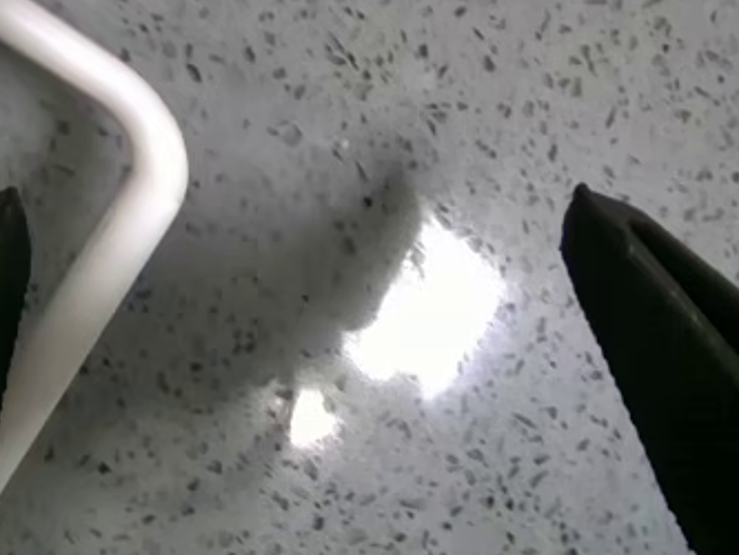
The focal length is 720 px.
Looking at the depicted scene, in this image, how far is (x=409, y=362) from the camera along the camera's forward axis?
16.7 cm

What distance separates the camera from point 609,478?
190 mm

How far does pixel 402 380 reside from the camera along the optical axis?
167mm

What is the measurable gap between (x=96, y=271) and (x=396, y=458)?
0.09m

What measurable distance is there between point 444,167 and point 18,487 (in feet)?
0.38

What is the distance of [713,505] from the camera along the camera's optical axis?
9.5 cm

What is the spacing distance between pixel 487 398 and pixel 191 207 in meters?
0.08

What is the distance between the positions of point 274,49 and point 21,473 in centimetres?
10.4

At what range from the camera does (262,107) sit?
0.483 feet

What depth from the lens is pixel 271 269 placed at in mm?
153

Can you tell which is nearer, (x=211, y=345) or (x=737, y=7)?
(x=211, y=345)

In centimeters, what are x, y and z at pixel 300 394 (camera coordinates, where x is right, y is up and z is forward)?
(-1.6, -2.6, 16.0)

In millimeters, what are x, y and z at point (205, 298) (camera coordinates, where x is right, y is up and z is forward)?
(-35, -5, 149)

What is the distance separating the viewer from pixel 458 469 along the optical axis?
0.577 ft

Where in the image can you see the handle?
(127,185)

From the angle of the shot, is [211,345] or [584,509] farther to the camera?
[584,509]

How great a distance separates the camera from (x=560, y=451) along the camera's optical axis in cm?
18.4

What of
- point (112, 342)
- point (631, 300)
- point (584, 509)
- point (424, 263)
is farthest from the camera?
point (584, 509)
